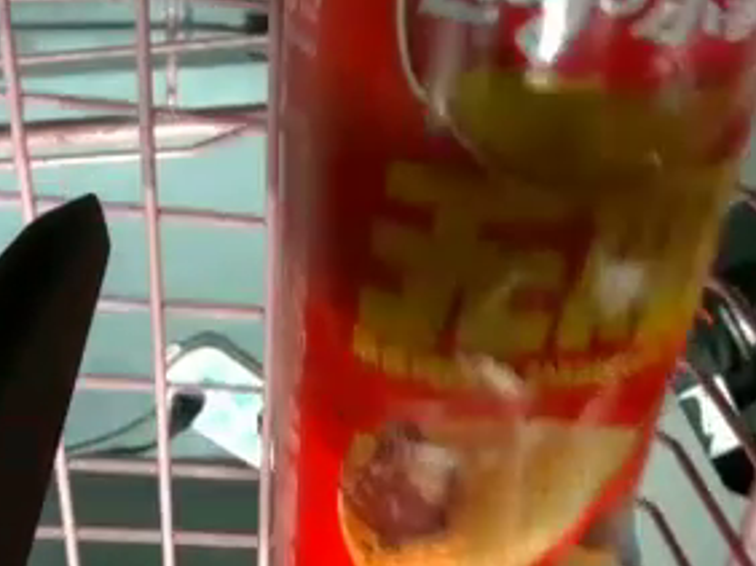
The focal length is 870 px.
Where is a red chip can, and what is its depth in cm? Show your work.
Pixel: (508, 309)
Edge pixels: (292, 225), (712, 258)
Span in the image = √((712 - 292)² + (258 - 225)²) = 421 px
Actual span ≈ 5.9 cm
Depth = focal length × actual span / span in the image = 870 × 5.9 / 421 = 12.2 cm
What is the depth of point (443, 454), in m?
0.12
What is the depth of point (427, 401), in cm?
12.1
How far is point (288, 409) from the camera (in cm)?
13.7
